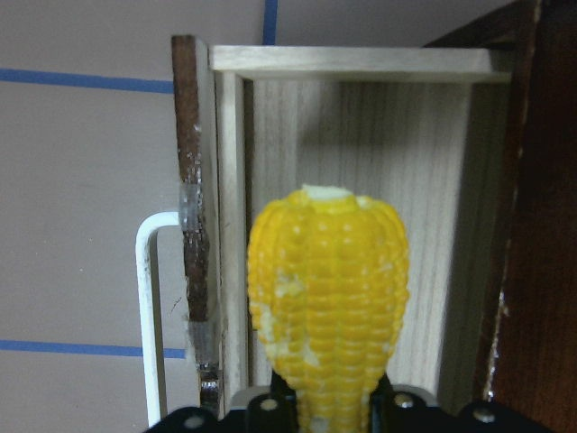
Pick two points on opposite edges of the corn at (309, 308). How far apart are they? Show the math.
True size ≈ 4.6 cm
Edges: (249, 308), (405, 308)
Size in the image = 405 − 249 = 156 px
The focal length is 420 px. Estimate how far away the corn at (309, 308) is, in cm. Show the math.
Distance = focal length × true size ÷ size in the image = 420 × 4.6 ÷ 156 = 12.4 cm
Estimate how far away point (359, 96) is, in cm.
23.1
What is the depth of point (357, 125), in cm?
23.5
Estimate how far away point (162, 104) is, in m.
0.34
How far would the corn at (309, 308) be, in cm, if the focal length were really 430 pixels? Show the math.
Distance = focal length × true size ÷ size in the image = 430 × 4.6 ÷ 156 = 12.7 cm
